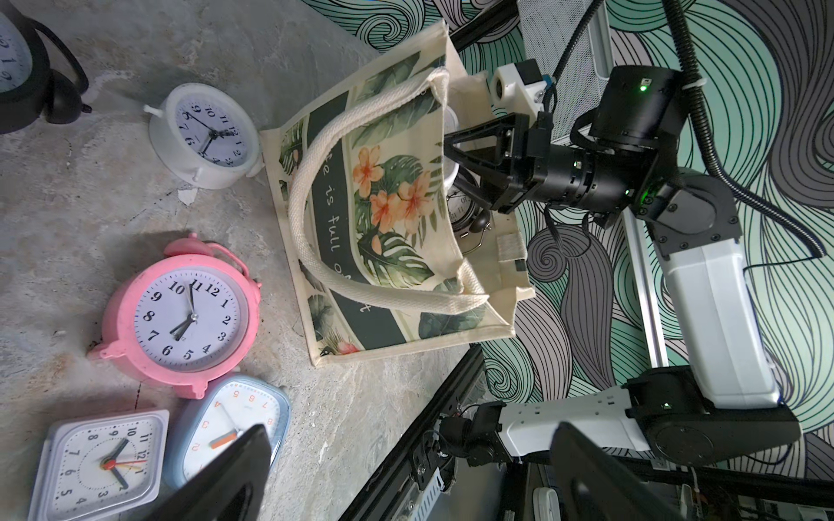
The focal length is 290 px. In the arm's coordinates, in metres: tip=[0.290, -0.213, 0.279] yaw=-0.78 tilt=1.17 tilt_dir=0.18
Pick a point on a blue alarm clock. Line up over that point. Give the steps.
Blue alarm clock: pixel (241, 402)
Spot straight below the gripper: (156, 409)
Offset right in the image ≈ 0.066 m
Offset up in the image ≈ 0.003 m
Image right, in the arm's axes = (cos(yaw), sin(yaw)) = (cos(-0.78), sin(-0.78)) = (0.711, -0.703)
Image up, in the arm's axes = (-sin(yaw), cos(yaw)) = (0.703, 0.711)
Move = offset right × image right + offset up × image up = 0.066 × (0.711, -0.703) + 0.003 × (0.703, 0.711) = (0.049, -0.044) m
New position = tip + move = (0.290, -0.213) + (0.049, -0.044) = (0.339, -0.257) m
Length of the move = √(0.049² + (-0.044)²) = 0.066 m
Lined up already (within 0.02 m)? 0.066 ≥ 0.02, so no
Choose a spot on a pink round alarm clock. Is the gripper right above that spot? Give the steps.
Pink round alarm clock: pixel (180, 315)
Spot straight below the gripper: (156, 409)
Offset right in the image ≈ -0.002 m
Offset up in the image ≈ 0.070 m
Image right, in the arm's axes = (cos(yaw), sin(yaw)) = (cos(-0.78), sin(-0.78)) = (0.711, -0.703)
Image up, in the arm's axes = (-sin(yaw), cos(yaw)) = (0.703, 0.711)
Move = offset right × image right + offset up × image up = -0.002 × (0.711, -0.703) + 0.070 × (0.703, 0.711) = (0.048, 0.051) m
New position = tip + move = (0.290, -0.213) + (0.048, 0.051) = (0.338, -0.162) m
Length of the move = √(0.048² + 0.051²) = 0.070 m
Lined up (within 0.02 m)? 0.070 ≥ 0.02, so no
